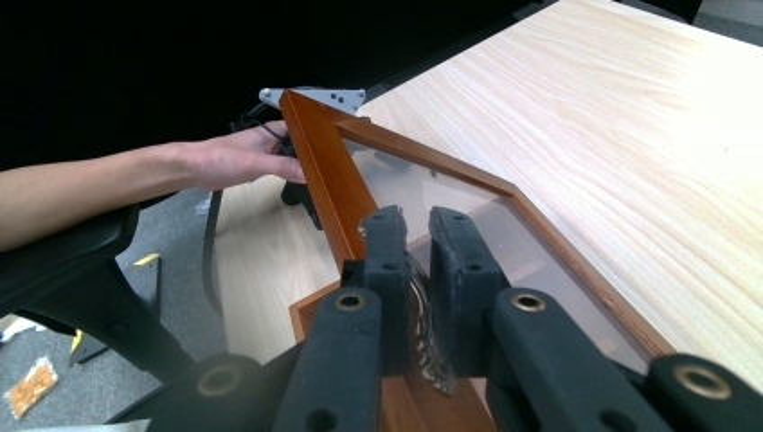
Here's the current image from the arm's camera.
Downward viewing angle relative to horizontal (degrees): 47 degrees
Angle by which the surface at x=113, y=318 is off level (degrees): 88 degrees
